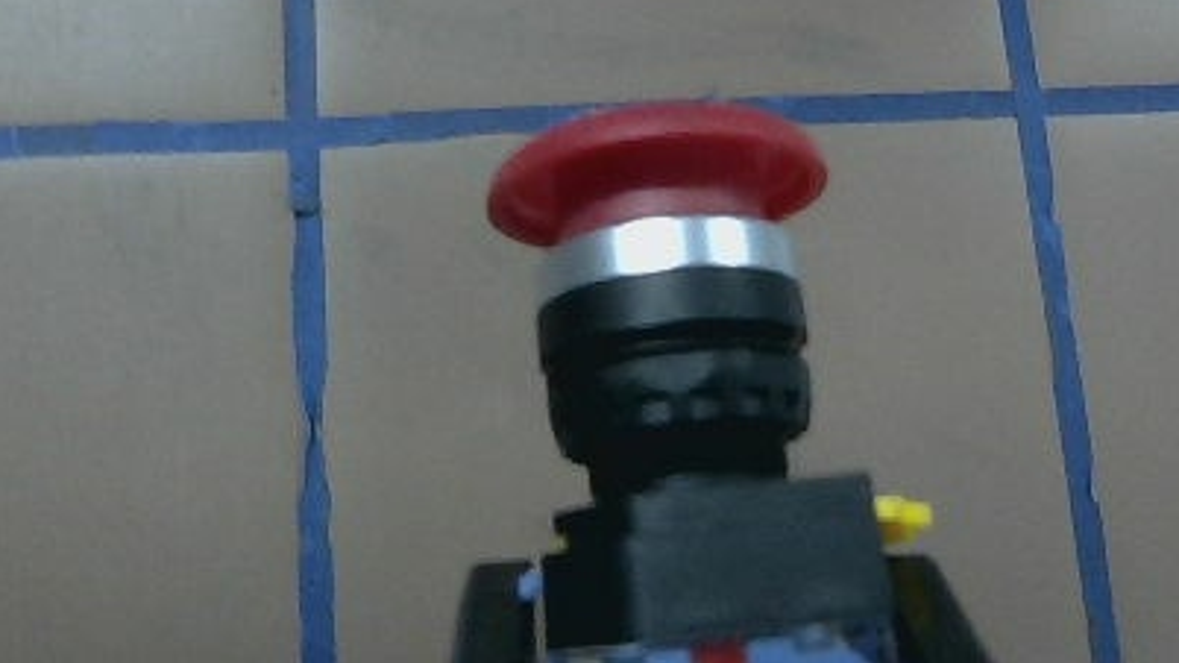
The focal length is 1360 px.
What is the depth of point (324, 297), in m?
0.415
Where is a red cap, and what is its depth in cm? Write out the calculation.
Location: (684, 156)
Opposite edges: (494, 187), (817, 149)
Size in the image = sqrt((817 - 494)**2 + (187 - 149)**2) = 325 px
True size ~ 3.9 cm
Depth = focal length * true size / size in the image = 1360 * 3.9 / 325 = 16.3 cm
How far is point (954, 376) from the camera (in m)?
0.438
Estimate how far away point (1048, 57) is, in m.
0.467
